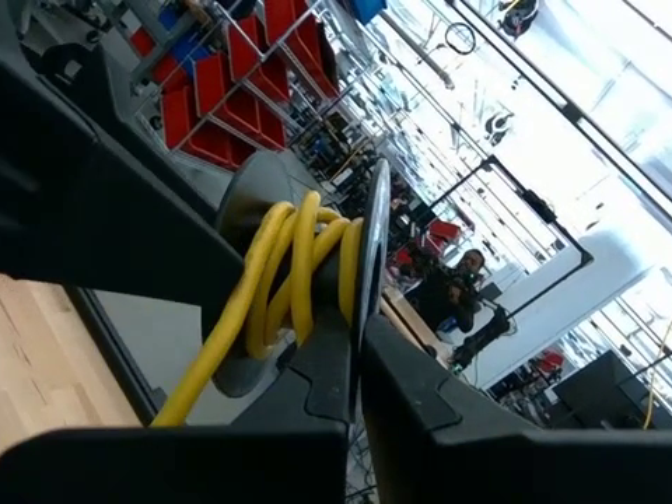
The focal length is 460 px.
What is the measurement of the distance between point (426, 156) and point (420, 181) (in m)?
0.248

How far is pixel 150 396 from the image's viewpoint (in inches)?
22.69

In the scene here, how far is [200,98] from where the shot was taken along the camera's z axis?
116.72 inches

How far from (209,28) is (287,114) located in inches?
32.31

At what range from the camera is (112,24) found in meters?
3.602

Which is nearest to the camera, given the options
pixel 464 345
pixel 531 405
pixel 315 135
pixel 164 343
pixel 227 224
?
pixel 227 224

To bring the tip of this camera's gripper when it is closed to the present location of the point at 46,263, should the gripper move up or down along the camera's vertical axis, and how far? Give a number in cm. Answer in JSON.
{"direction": "up", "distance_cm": 1.7}

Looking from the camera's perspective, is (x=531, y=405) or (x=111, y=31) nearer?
(x=531, y=405)

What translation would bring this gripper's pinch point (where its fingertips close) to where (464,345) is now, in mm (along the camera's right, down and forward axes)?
(781, 555, 2734)

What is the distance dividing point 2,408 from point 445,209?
12.864 feet

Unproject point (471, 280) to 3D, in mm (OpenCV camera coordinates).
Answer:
(955, 205, 3287)

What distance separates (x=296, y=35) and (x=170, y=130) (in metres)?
1.040

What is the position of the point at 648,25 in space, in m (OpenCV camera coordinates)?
(2.139, -1.550, 3.219)

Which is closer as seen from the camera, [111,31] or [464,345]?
[464,345]

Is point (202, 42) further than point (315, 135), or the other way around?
point (315, 135)

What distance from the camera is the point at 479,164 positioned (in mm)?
3983

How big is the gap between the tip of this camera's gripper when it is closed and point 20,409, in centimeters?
48.8

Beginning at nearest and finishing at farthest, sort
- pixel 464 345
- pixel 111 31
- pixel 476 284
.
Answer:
pixel 464 345, pixel 476 284, pixel 111 31

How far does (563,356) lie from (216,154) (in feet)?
9.657

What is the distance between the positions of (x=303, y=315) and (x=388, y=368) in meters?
0.031

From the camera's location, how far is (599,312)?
3417 mm

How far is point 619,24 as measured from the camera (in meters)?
3.356

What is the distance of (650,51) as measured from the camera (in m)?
3.272

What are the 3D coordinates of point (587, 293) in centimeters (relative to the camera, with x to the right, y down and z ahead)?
(179.6, 29.6, 334.0)

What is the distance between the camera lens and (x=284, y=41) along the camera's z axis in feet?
9.332

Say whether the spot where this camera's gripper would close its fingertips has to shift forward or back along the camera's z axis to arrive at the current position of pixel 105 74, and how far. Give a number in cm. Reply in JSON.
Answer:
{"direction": "forward", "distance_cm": 2.1}

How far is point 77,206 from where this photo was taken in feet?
0.261
